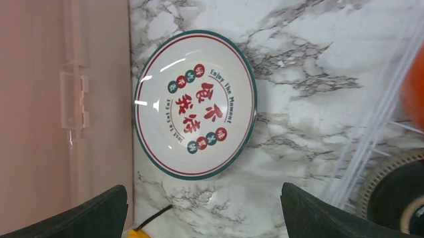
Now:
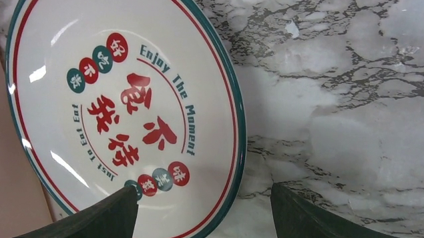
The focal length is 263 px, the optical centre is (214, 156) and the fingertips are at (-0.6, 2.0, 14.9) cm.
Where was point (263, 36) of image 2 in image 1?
[268, 66]
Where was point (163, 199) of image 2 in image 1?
[209, 150]
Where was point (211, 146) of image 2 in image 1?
[240, 117]
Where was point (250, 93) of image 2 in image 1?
[261, 91]
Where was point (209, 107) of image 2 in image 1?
[241, 97]
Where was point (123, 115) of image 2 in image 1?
[195, 104]
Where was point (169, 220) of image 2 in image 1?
[210, 160]
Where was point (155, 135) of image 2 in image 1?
[211, 113]
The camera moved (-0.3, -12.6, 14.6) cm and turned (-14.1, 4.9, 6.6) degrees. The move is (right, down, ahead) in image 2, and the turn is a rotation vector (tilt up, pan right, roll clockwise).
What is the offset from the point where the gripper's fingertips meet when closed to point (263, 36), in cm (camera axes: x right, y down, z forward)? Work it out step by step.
In image 1: (268, 66)
Lens distortion: small
With the camera's turn undone = (268, 66) rotated by (14.1, -4.9, -6.6) degrees = (234, -18)
Shift in y = -18 − 36 = -54 px
Pixels from centre = -18 − 156 = -174 px
Depth = (focal length × move down − pixels from centre × move ahead) / shift = (263 × (-12.6) − (-174) × 14.6) / (-54) = (-3313.8 − (-2540.4)) / (-54) = -773.4 / (-54) = 14.3 cm
Right of the camera = (x − centre x) × depth / focal length = (263 − 214) × 14.3 / 263 = 2.7 cm
Down from the camera = (y − centre y) × depth / focal length = (36 − 156) × 14.3 / 263 = -6.5 cm
From the fingertips = (right, down, depth) − fingertips = (2.7, -6.5, 14.3) − (-0.6, 2.0, 14.9) = (3.3, -8.5, -0.6) cm
Between the fingers? no
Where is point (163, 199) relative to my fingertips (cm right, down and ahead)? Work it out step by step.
In image 1: (209, 150)
Lens distortion: small
With the camera's turn undone = (209, 150) rotated by (14.1, -4.9, -6.6) degrees = (181, 85)
Shift in y = 85 − 199 = -114 px
Pixels from centre = 85 − 156 = -71 px
Depth = (focal length × move down − pixels from centre × move ahead) / shift = (263 × (-12.6) − (-71) × 14.6) / (-114) = (-3313.8 − (-1036.6)) / (-114) = -2277.2 / (-114) = 20.0 cm
Right of the camera = (x − centre x) × depth / focal length = (163 − 214) × 20.0 / 263 = -3.9 cm
Down from the camera = (y − centre y) × depth / focal length = (199 − 156) × 20.0 / 263 = 3.3 cm
From the fingertips = (right, down, depth) − fingertips = (-3.9, 3.3, 20.0) − (-0.6, 2.0, 14.9) = (-3.3, 1.3, 5.1) cm
Between the fingers? no
